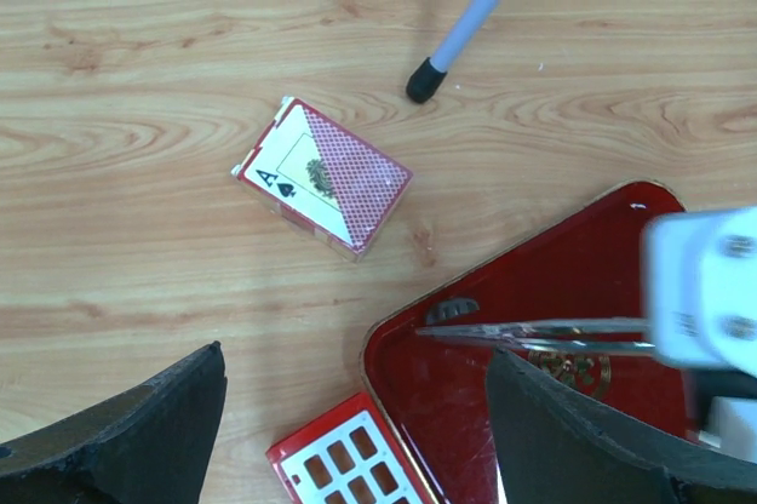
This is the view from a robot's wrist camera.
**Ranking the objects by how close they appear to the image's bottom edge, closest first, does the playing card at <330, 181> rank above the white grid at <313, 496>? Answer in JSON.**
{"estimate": "no"}

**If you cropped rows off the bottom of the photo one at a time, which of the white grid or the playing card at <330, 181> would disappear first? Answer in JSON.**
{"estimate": "the white grid"}

